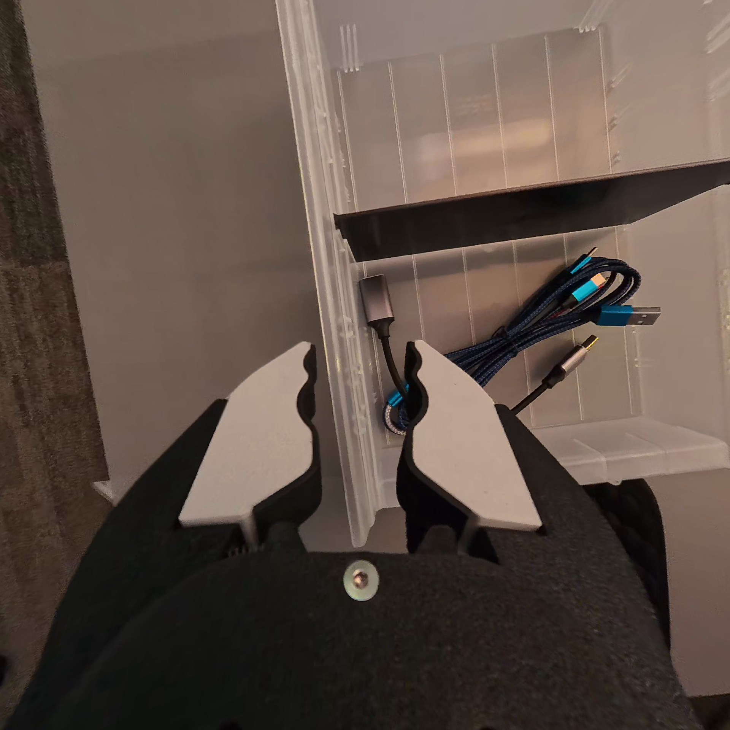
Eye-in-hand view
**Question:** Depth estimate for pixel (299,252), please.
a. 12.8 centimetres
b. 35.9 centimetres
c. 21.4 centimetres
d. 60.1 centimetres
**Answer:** c

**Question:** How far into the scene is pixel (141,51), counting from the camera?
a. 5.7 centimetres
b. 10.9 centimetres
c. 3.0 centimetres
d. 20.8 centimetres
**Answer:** d

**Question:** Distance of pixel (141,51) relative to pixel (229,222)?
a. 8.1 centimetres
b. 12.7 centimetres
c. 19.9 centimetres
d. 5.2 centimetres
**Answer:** b

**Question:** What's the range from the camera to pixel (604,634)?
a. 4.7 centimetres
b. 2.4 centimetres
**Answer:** a

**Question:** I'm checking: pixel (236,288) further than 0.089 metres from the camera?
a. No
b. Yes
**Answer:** b

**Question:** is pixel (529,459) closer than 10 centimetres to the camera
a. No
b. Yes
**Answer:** b

